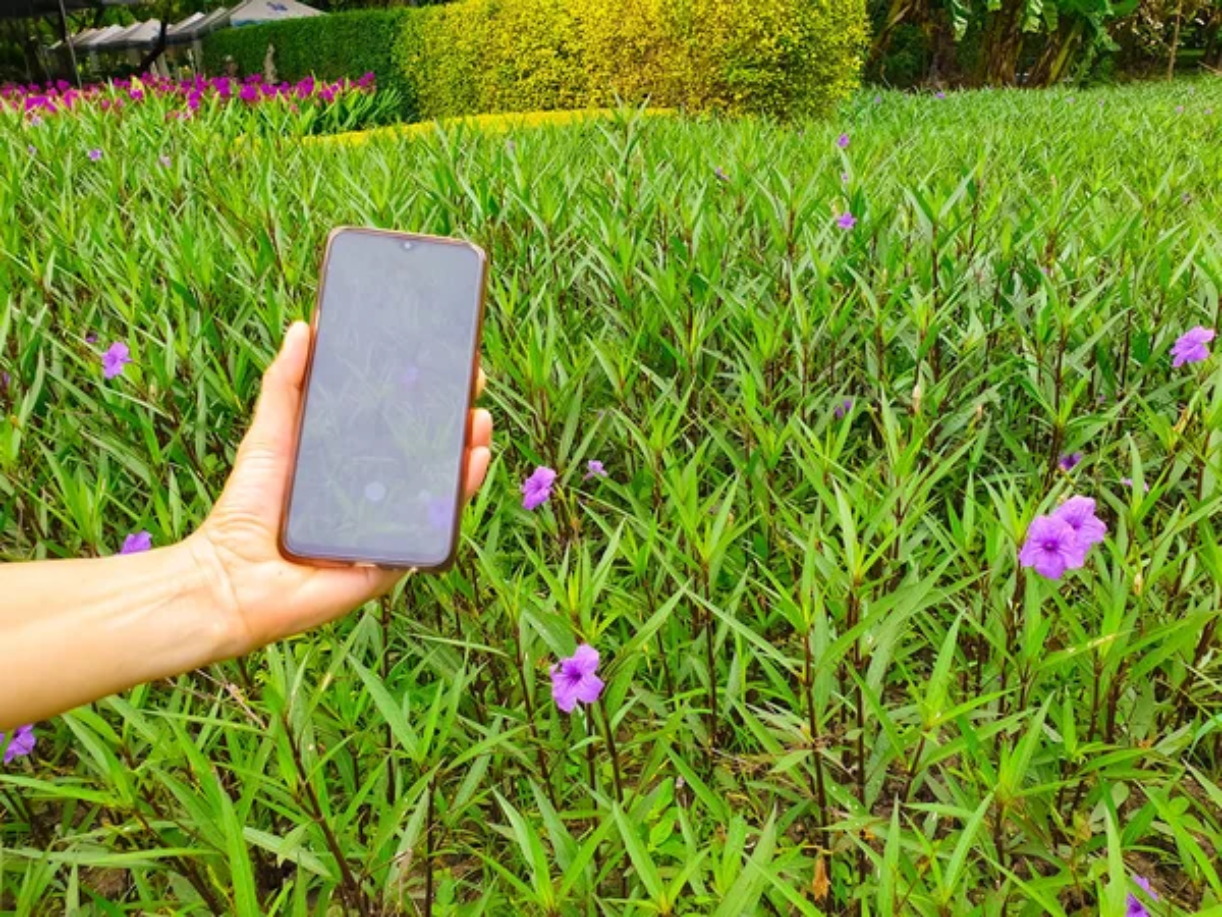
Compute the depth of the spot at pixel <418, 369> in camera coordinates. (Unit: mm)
724 millimetres from the camera.
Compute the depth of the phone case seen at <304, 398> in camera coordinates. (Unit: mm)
708 millimetres from the camera.
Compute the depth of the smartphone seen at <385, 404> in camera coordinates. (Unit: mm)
714 millimetres from the camera.
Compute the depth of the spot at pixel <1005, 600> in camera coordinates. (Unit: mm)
734 millimetres from the camera.
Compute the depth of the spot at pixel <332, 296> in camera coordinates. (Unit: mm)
731 millimetres from the camera.
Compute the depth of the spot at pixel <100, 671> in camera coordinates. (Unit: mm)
621 millimetres from the camera.
